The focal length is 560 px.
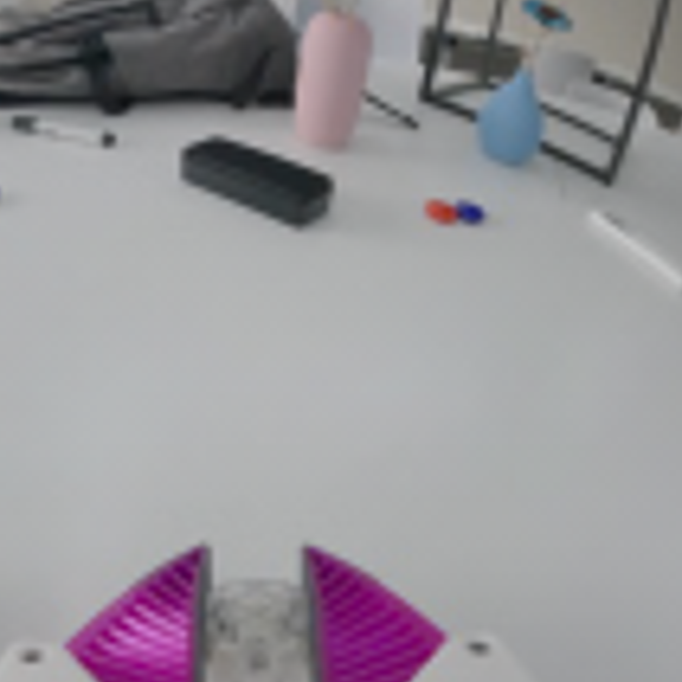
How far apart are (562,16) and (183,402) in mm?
642

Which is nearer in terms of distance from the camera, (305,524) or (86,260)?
(305,524)

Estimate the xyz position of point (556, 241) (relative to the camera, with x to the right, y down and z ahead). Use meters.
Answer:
(0.227, -0.102, 0.550)

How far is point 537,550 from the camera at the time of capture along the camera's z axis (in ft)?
0.85

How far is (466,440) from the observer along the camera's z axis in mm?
307

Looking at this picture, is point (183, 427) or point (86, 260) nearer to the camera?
point (183, 427)

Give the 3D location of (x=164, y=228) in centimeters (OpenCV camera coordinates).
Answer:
(-13.6, -8.9, 41.9)

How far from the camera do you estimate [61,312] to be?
31.9 centimetres

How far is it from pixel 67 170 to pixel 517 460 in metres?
0.46

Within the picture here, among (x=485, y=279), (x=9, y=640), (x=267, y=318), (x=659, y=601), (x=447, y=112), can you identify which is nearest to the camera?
(x=9, y=640)

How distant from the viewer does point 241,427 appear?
0.28 meters

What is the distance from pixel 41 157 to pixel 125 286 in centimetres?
25.5

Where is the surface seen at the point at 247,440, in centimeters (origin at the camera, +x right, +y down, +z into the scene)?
(-4.6, 5.0, 27.7)

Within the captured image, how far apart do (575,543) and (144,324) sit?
0.910ft

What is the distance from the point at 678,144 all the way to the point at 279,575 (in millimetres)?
1682

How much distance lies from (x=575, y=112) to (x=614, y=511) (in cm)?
110.2

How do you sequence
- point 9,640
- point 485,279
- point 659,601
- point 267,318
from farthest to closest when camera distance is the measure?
1. point 485,279
2. point 267,318
3. point 659,601
4. point 9,640

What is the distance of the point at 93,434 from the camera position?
0.840 ft

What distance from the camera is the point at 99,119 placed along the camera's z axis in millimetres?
592

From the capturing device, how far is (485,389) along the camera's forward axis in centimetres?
34.5

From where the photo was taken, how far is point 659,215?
2.404 ft

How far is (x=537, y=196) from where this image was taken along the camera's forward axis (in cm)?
64.3

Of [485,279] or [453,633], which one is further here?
[485,279]
